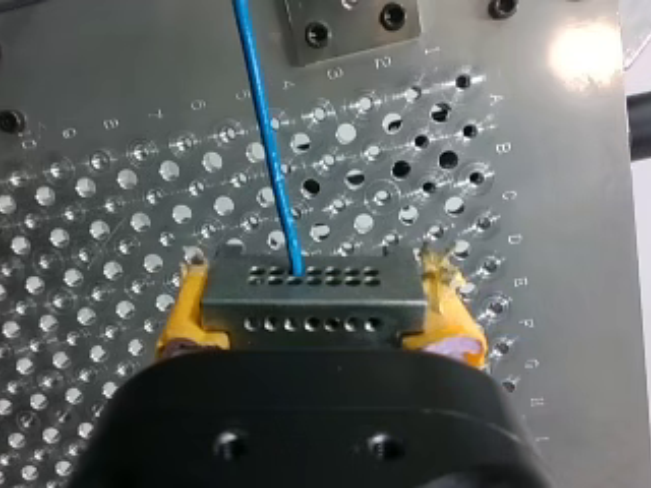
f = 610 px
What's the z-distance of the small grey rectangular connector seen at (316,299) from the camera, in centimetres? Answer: 12 centimetres.
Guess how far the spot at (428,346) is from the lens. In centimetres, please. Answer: 12 centimetres.
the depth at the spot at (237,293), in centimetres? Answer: 12 centimetres.
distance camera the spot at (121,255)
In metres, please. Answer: 0.28 metres.
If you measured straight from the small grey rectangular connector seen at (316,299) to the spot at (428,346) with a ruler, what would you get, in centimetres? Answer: 2 centimetres.
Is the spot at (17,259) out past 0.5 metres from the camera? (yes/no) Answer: No.
